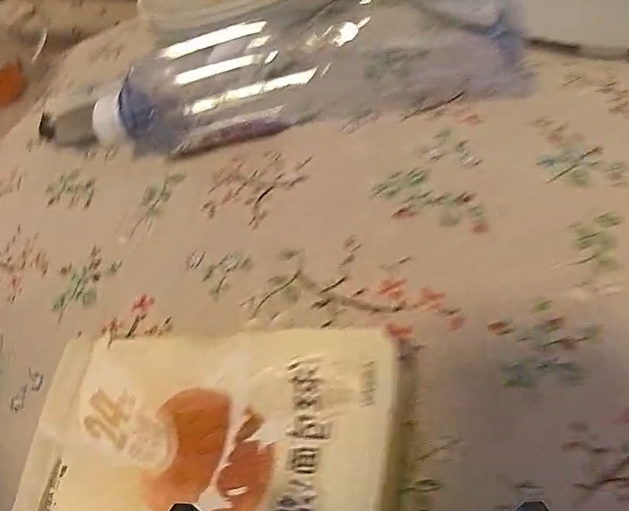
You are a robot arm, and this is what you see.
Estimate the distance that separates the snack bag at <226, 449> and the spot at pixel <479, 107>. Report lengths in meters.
0.209
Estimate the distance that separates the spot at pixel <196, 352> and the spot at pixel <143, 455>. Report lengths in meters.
0.044
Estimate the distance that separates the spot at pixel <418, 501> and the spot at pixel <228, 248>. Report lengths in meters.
0.136
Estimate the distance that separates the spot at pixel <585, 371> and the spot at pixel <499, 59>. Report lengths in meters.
0.179
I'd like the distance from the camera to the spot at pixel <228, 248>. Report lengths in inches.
8.9
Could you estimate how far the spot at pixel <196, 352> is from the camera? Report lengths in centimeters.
17.8
